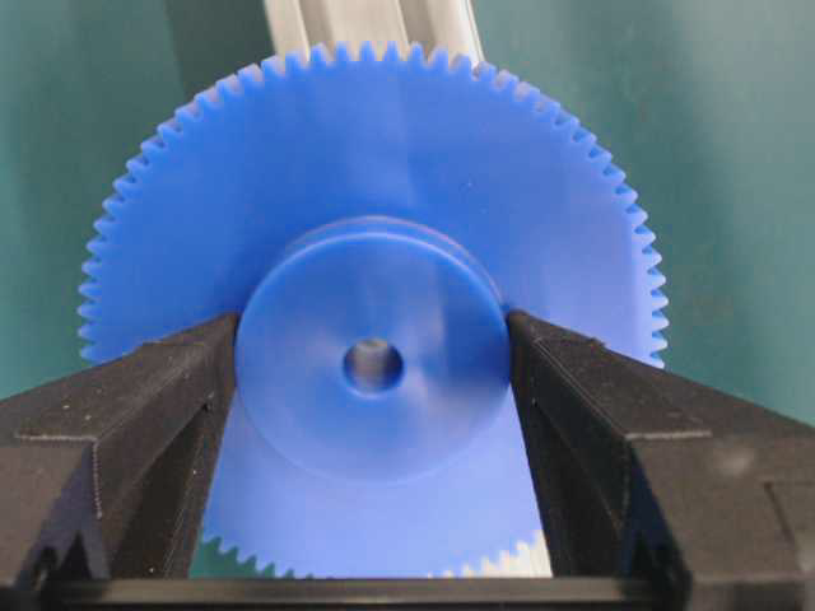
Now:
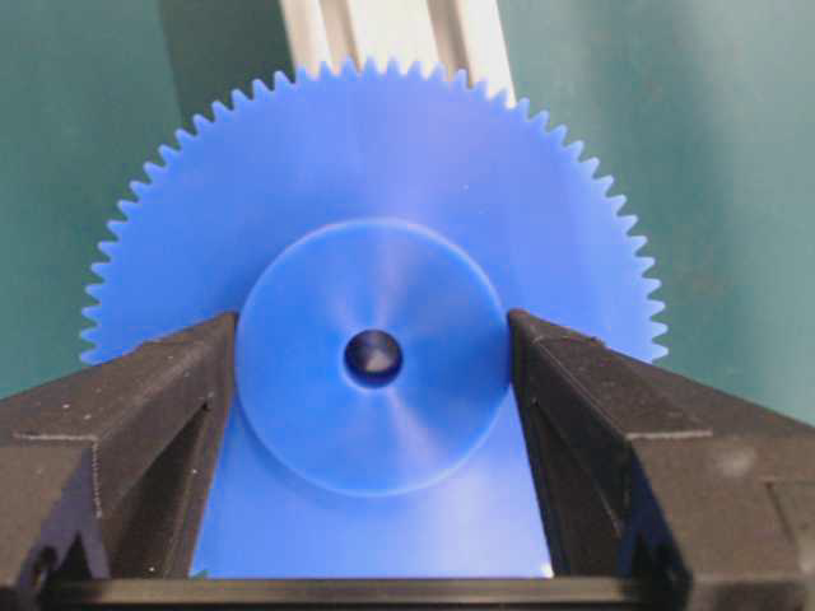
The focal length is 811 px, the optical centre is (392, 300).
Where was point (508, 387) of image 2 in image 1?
moved
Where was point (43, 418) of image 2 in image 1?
on the gripper
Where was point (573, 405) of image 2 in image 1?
on the gripper
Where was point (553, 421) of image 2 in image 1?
on the gripper
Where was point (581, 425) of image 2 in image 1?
on the gripper
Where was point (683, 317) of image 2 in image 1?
hidden
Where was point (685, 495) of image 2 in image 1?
on the gripper
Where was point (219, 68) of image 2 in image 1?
hidden
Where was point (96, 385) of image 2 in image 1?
on the gripper
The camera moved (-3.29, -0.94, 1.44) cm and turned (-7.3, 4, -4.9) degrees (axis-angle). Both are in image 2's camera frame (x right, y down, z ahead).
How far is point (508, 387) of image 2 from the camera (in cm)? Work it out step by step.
Match in image 1: it moved, so can't triangulate
Depth ≈ 15.7 cm
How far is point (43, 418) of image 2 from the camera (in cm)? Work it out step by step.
Match in image 1: it moves with the camera, so can't triangulate
Depth ≈ 10.5 cm
